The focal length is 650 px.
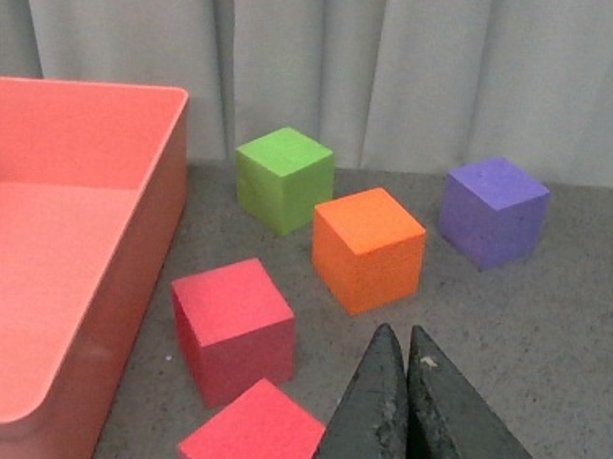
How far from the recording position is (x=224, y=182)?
61.8 cm

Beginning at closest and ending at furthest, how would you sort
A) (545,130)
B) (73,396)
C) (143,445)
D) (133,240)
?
(73,396), (143,445), (133,240), (545,130)

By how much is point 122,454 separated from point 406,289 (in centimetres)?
23.0

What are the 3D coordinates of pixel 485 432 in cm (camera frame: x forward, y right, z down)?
(7.5, 2.1, 2.4)

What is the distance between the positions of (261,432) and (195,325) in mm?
85

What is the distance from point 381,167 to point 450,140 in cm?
7.2

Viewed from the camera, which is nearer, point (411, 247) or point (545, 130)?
point (411, 247)

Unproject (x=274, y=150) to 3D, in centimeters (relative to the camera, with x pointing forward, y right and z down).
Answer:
(54.5, -2.6, -6.7)

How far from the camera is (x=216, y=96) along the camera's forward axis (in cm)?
60.9

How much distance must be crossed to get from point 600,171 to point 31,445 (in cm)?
55.3

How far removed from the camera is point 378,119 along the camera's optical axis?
0.60 meters

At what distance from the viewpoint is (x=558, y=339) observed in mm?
463

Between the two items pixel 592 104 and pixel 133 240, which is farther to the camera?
pixel 592 104

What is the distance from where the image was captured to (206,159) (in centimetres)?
64.7

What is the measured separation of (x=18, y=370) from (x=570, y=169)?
0.51 m

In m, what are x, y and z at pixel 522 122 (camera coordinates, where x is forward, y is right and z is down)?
(0.604, 0.205, -0.101)

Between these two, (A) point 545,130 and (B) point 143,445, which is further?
(A) point 545,130

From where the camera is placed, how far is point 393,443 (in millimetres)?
73

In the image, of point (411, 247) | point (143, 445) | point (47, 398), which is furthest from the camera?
point (411, 247)

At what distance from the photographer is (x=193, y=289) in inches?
15.89

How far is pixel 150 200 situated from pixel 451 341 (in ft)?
0.76

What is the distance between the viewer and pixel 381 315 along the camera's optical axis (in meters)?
0.48

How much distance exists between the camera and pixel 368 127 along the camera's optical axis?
0.61 m
